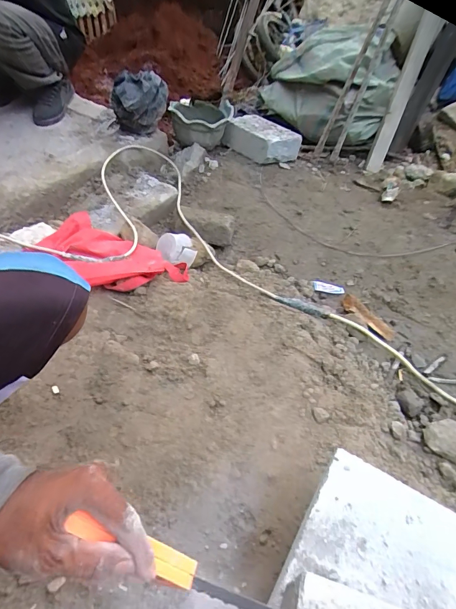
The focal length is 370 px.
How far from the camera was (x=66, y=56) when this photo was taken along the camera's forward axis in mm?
1411

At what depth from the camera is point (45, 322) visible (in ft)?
1.388

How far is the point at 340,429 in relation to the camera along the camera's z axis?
2.429ft

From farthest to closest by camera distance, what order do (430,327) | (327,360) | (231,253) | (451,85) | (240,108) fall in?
(240,108)
(451,85)
(231,253)
(430,327)
(327,360)

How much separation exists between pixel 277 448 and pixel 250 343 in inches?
10.47

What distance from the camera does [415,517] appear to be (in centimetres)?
48.4

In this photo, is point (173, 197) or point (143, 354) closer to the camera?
point (143, 354)

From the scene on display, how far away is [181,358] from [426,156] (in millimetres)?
1369

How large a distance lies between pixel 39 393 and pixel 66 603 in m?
0.349

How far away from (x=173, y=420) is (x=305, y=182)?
1062 mm

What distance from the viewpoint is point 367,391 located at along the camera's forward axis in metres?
0.843

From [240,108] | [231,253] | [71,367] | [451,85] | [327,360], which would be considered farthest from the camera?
[240,108]

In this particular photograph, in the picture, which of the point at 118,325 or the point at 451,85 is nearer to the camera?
the point at 118,325

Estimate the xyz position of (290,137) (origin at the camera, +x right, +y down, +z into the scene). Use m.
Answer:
(0.245, -0.659, 1.467)

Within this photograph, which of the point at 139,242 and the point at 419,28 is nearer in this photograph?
the point at 139,242

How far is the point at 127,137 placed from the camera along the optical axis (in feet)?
4.337

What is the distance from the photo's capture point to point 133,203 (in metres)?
1.212

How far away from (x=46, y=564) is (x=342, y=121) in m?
1.578

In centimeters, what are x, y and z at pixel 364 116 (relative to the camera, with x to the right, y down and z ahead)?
(53.4, -73.3, 145.2)

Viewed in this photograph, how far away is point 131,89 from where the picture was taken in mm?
1220

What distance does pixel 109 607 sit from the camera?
20.47 inches

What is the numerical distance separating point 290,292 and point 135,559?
83.6 centimetres

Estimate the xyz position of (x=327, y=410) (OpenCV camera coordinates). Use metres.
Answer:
(0.206, 0.218, 0.769)
